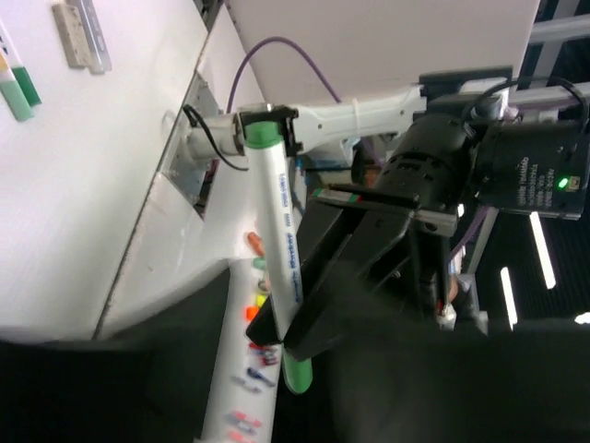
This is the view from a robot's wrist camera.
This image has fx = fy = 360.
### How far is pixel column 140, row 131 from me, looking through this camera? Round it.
Around 18 in.

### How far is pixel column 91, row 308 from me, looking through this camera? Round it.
Around 14 in.

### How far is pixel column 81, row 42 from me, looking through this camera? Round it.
Around 14 in.

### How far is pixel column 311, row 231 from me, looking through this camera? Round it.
Around 7 in.

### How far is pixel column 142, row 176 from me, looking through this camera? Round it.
Around 18 in.

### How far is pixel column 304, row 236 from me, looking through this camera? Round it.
Around 7 in.

